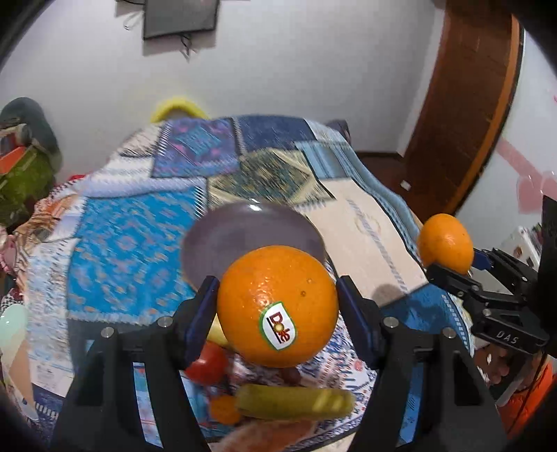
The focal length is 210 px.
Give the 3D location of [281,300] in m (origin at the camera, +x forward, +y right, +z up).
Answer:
(0.090, 0.001, -0.033)

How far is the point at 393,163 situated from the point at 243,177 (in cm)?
201.9

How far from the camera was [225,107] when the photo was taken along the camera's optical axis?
1.129 meters

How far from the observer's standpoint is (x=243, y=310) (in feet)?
0.294

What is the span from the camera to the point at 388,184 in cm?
162.7

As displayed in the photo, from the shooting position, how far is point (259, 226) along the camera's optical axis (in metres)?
0.327

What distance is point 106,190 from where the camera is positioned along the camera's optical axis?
0.325 m

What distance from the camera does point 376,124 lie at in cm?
161.0

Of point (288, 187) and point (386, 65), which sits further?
point (386, 65)

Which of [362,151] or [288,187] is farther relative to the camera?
[362,151]

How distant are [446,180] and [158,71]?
227.4cm

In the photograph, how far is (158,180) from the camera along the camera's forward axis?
379 mm

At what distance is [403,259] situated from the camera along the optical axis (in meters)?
0.319

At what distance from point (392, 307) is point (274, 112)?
133.1cm

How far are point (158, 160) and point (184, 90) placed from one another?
871mm

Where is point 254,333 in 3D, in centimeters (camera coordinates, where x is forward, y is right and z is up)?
(8.5, -1.1, -4.8)
